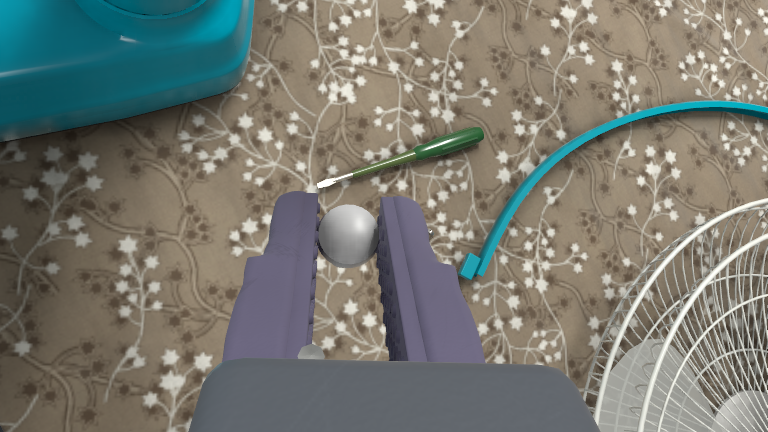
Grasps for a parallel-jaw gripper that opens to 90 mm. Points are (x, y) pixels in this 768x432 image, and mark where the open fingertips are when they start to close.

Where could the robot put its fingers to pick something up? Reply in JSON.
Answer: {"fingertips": [[395, 141], [408, 178]]}

